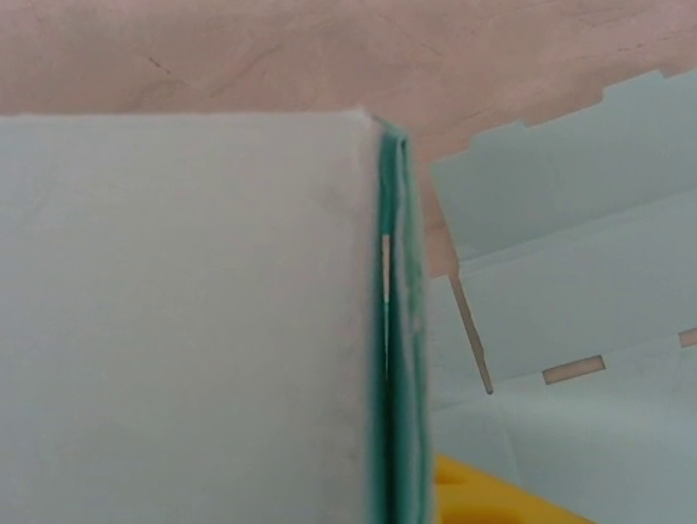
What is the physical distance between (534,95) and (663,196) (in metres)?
0.06

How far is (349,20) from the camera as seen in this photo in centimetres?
25.1

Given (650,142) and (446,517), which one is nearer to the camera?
(446,517)

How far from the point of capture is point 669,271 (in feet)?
0.60

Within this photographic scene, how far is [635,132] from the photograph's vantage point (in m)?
0.18

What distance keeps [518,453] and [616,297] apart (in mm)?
62

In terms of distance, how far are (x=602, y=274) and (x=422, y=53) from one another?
118mm

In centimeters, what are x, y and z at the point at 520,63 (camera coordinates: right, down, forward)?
(6.8, -7.9, 21.9)

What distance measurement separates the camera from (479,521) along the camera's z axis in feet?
0.23

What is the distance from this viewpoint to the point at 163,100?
27.5cm

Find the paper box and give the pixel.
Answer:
(405, 355)

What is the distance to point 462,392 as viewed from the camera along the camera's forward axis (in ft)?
0.64

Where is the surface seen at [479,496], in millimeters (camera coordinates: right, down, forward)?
(17, 31, 72)

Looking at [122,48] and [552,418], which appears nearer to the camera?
[552,418]

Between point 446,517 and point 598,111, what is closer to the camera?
point 446,517

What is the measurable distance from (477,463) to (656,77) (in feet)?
0.46

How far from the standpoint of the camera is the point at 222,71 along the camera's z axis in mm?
268

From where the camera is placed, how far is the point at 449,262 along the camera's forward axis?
0.21 metres
